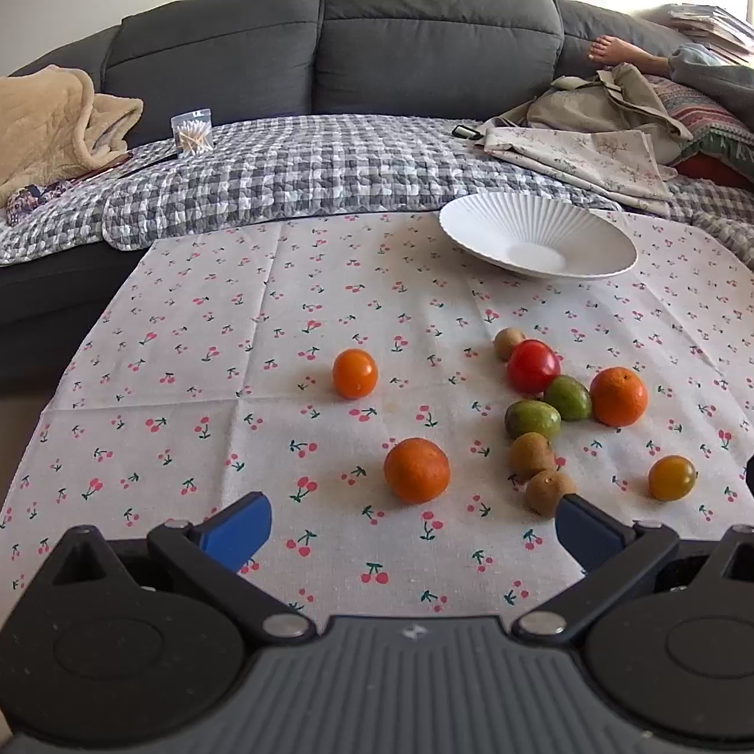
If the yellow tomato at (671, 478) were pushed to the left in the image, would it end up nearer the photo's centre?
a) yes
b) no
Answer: a
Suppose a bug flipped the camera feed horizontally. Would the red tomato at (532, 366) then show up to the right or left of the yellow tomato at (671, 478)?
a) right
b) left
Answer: a
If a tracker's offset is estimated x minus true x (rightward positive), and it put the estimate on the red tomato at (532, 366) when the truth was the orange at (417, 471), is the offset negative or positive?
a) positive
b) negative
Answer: a
